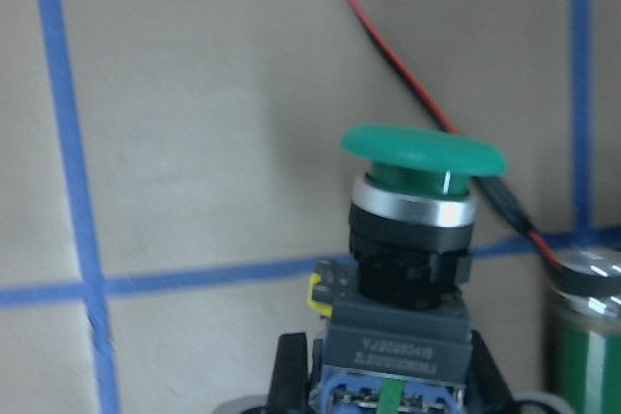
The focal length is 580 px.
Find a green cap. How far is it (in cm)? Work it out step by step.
Location: (417, 162)
Edge pixels: (356, 155), (504, 171)
Span in pixels = √((504 - 356)² + (171 - 155)²) = 149 px
Real span ≈ 3.6 cm
Distance = focal length × real span / span in pixels = 580 × 3.6 / 149 = 14.0 cm
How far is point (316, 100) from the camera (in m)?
0.271
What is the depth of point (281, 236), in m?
0.278
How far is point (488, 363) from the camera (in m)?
0.134
